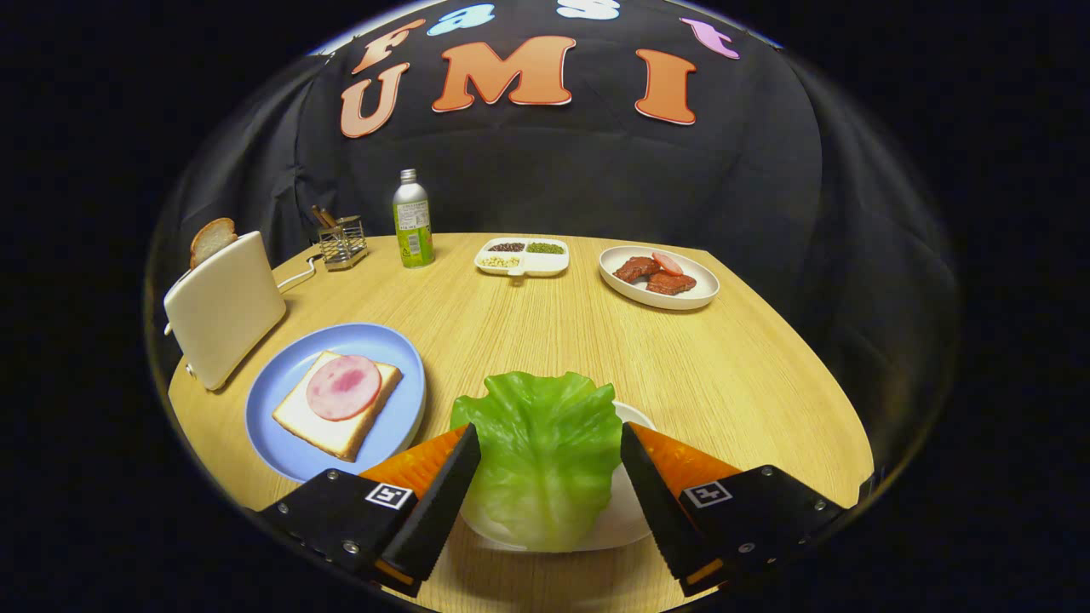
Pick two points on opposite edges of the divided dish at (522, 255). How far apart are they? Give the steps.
Actual size: about 17.0 cm
Edges: (475, 256), (570, 256)
Size in the image = 570 - 475 = 95 px
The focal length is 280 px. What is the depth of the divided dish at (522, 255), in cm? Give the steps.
Depth = focal length * actual size / size in the image = 280 * 17.0 / 95 = 50.1 cm
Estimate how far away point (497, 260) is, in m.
0.472
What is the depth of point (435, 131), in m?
0.545
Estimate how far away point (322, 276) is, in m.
0.434
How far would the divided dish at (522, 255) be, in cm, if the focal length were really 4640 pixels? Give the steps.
Depth = focal length * actual size / size in the image = 4640 * 17.0 / 95 = 830.3 cm
